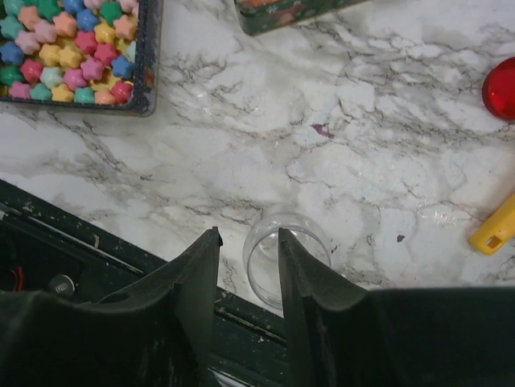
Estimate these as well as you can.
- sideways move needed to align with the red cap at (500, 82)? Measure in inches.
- right: 10.2 in
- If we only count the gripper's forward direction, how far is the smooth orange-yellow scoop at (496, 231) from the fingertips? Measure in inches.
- 3.7 in
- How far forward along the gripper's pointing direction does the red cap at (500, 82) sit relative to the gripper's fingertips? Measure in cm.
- 22.0 cm
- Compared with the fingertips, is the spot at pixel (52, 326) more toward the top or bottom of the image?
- bottom
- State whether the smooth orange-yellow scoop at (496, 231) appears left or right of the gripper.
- right
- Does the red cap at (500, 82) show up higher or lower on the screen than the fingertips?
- higher
